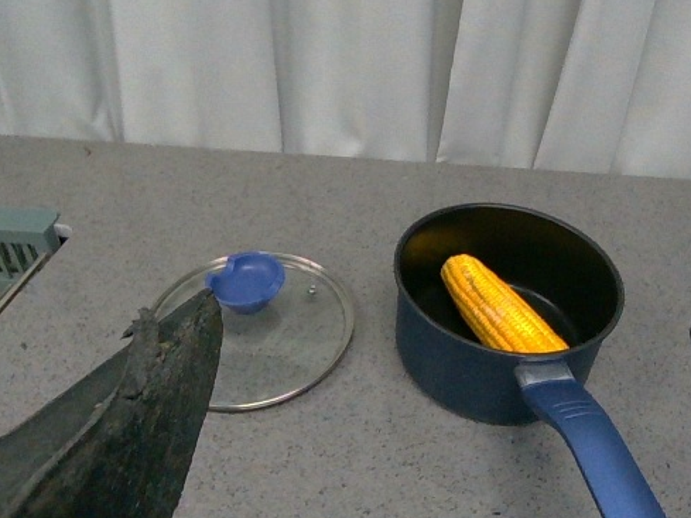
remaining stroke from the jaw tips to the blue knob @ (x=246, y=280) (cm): 28.4
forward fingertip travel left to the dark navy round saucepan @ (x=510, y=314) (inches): 9.6
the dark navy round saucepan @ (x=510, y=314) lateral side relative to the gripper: right
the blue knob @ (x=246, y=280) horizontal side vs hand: left
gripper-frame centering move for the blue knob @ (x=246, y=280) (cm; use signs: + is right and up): -13.2, -20.7
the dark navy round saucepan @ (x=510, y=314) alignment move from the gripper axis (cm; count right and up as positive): 7.3, -20.9
